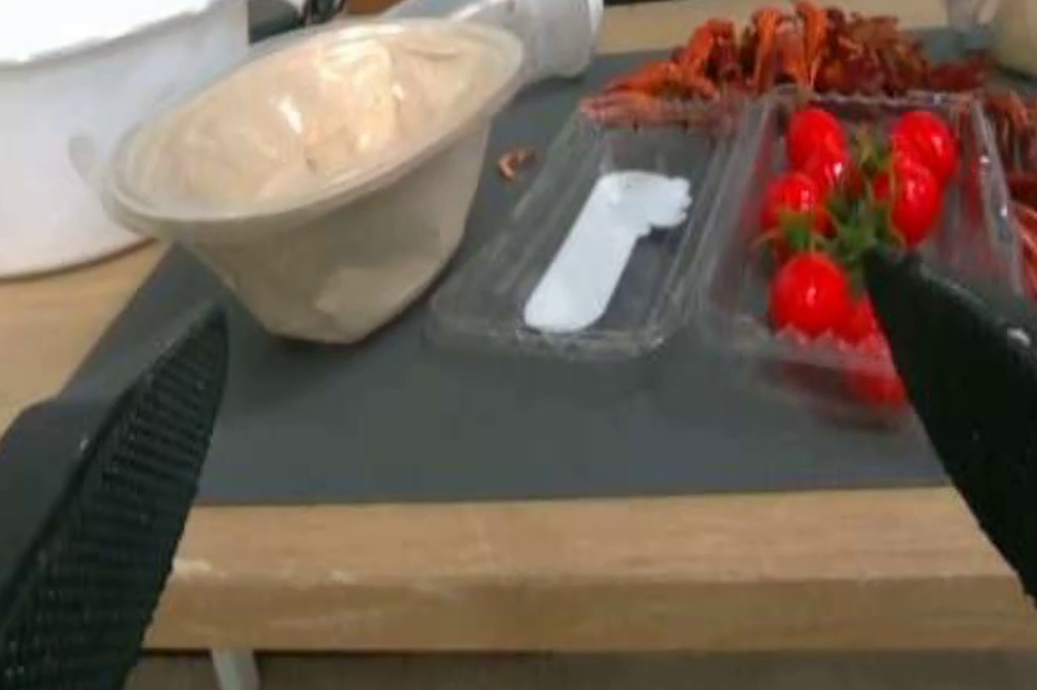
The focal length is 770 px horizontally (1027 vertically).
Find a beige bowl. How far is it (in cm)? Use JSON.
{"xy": [369, 188], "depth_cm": 25.6}
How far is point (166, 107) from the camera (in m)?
0.33
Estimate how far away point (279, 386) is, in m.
0.30
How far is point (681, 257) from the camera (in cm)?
31.2
